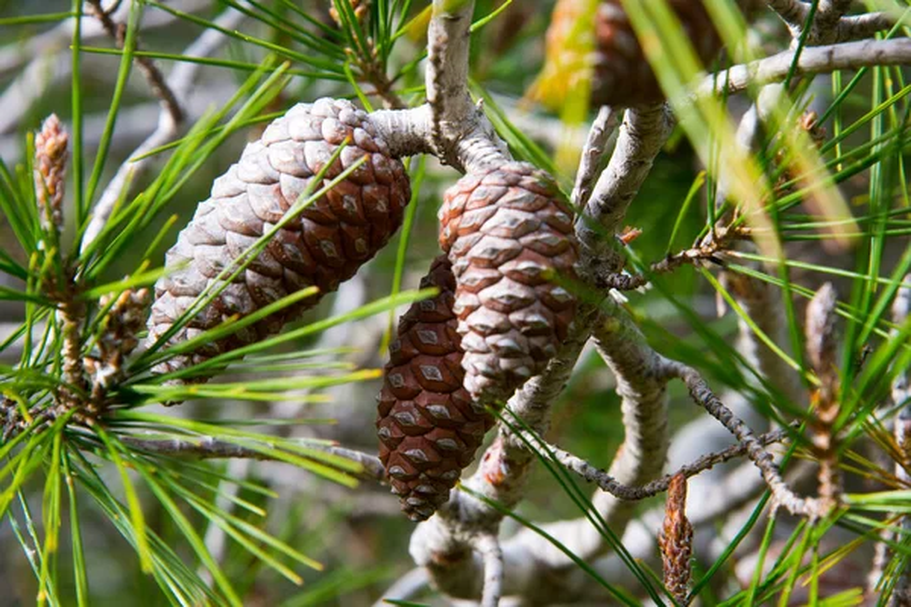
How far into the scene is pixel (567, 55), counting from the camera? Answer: Roughly 288 mm from the viewpoint.
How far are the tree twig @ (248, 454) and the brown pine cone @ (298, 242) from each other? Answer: 88 mm or so.
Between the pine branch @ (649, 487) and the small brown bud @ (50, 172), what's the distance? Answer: The distance is about 181 mm.
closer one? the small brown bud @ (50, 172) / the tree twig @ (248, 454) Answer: It looks like the small brown bud is nearer.
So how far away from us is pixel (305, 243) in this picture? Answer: Somewhere near 359 mm.
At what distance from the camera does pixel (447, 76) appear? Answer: Looks like 357 mm.
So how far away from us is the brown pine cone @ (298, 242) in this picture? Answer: Somewhere near 358 mm.
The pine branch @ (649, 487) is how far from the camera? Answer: I'd say 377 mm.
